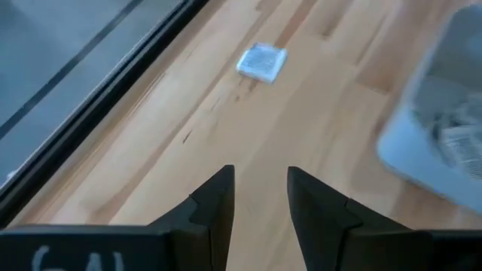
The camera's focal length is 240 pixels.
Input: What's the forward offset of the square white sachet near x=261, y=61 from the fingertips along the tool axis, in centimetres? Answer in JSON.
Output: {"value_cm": 22.2}
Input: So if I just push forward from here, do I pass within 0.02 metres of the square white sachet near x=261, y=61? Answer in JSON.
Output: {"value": false}
